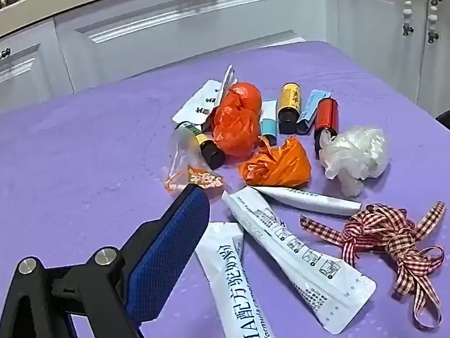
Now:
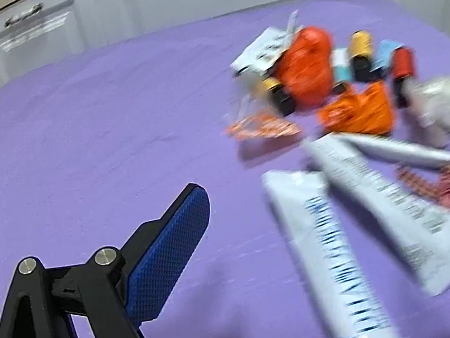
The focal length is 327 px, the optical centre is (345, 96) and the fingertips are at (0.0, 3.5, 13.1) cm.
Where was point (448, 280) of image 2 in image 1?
[345, 321]
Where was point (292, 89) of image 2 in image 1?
[219, 144]
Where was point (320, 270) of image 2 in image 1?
[226, 308]
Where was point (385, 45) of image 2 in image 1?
[315, 95]
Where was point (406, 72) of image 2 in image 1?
[327, 124]
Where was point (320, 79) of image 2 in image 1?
[244, 134]
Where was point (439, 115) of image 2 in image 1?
[343, 168]
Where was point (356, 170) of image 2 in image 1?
[264, 220]
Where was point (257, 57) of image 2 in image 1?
[196, 111]
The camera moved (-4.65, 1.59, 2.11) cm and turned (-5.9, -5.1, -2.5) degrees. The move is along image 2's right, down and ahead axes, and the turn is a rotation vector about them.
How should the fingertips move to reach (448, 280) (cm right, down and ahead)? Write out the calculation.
Same point in image 1: (345, 321)
Lens distortion: too large to triangulate
Depth by eye ≈ 15.1 cm
Right of the camera ≈ 5.6 cm
Down from the camera ≈ 10.0 cm
Offset = (right, down, depth) - fingertips = (5.6, 10.0, 15.1) - (0.0, 3.5, 13.1) = (5.6, 6.5, 2.0) cm
Is that point where the fingertips would close? no
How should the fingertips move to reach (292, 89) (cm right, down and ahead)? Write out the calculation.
Same point in image 1: (219, 144)
Lens distortion: too large to triangulate
Depth by eye ≈ 27.2 cm
Right of the camera = (x - centre x) × depth / focal length = (292 - 345) × 27.2 / 327 = -4.4 cm
Down from the camera = (y - centre y) × depth / focal length = (89 - 96) × 27.2 / 327 = -0.6 cm
Offset = (right, down, depth) - fingertips = (-4.4, -0.6, 27.2) - (0.0, 3.5, 13.1) = (-4.4, -4.1, 14.1) cm
Is that point where the fingertips would close? no
